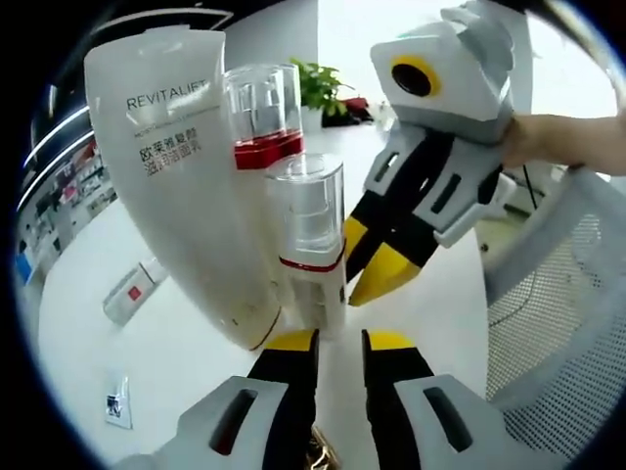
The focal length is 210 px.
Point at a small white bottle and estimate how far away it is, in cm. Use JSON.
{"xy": [305, 181], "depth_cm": 7.0}
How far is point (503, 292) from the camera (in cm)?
15.6
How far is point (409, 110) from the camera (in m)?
0.105
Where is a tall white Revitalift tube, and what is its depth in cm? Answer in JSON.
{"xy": [192, 229], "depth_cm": 5.7}
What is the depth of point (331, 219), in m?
0.083
